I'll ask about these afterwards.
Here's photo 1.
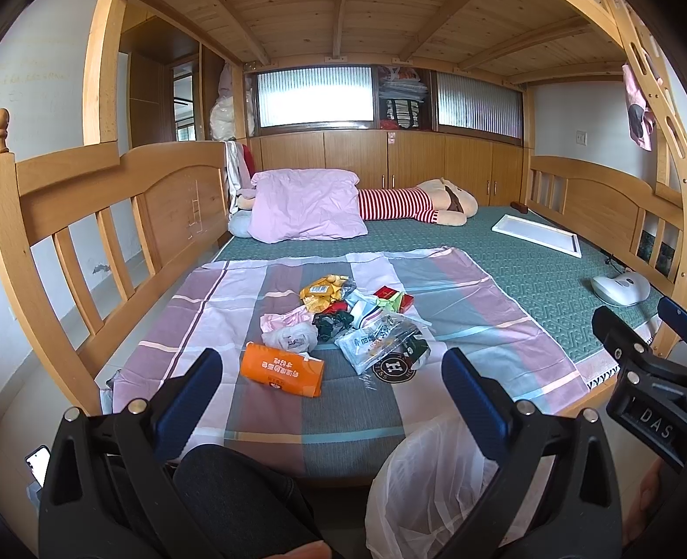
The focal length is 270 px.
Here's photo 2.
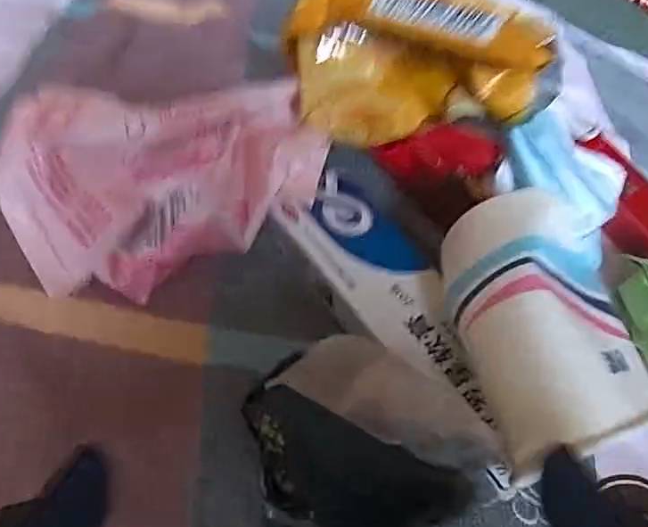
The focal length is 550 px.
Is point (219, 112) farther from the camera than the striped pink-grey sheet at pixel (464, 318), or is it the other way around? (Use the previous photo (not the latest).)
point (219, 112)
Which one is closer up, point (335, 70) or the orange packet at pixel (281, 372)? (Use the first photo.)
orange packet at pixel (281, 372)
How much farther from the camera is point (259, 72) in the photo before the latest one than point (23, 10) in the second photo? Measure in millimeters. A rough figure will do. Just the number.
947
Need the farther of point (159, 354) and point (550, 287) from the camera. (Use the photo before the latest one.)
point (550, 287)
